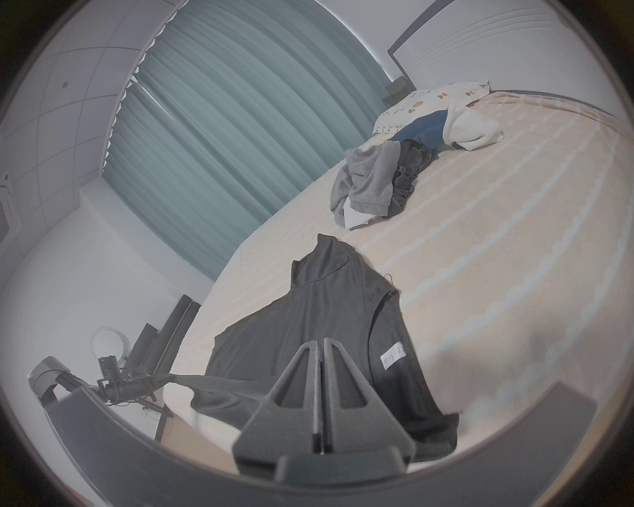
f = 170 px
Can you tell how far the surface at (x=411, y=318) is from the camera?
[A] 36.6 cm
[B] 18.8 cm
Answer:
[B] 18.8 cm
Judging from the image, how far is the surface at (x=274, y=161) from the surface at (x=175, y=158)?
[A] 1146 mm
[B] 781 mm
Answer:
[A] 1146 mm
